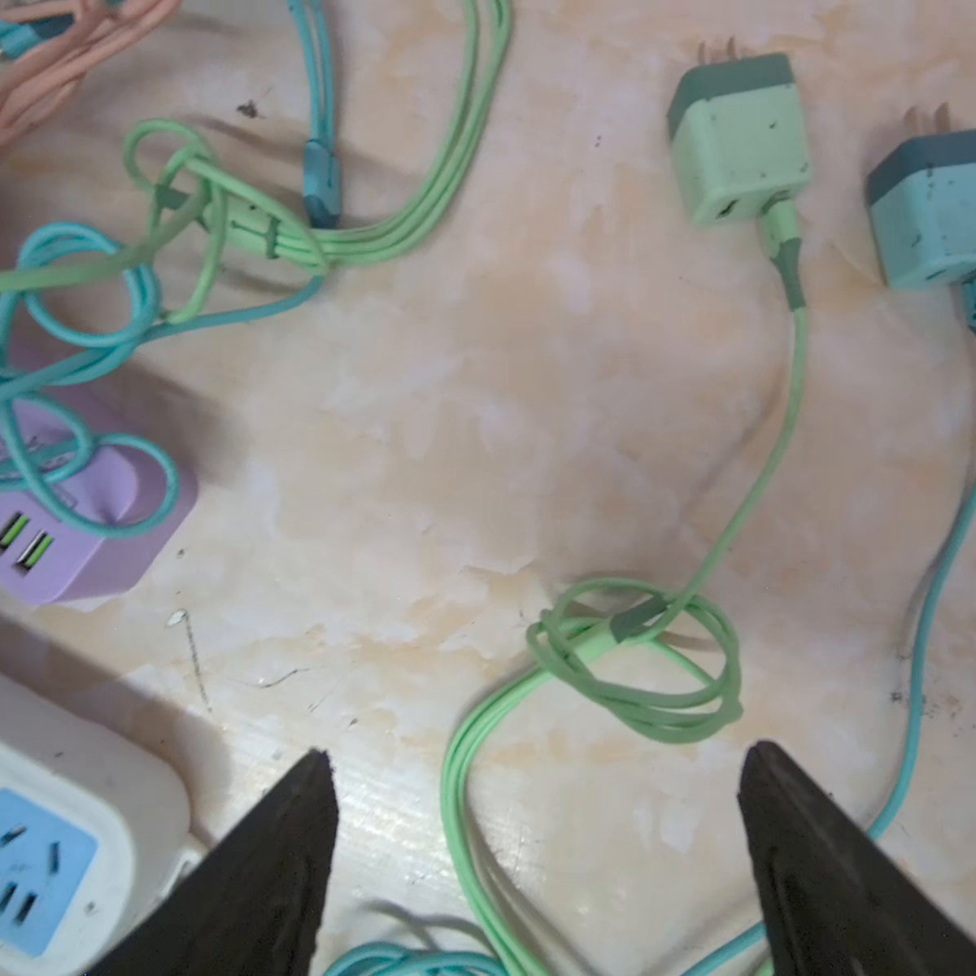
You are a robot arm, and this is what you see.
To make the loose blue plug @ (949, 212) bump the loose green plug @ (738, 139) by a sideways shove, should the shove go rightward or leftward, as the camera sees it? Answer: leftward
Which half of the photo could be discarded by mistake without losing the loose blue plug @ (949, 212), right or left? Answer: left
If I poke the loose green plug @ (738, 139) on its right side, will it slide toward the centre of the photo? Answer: yes
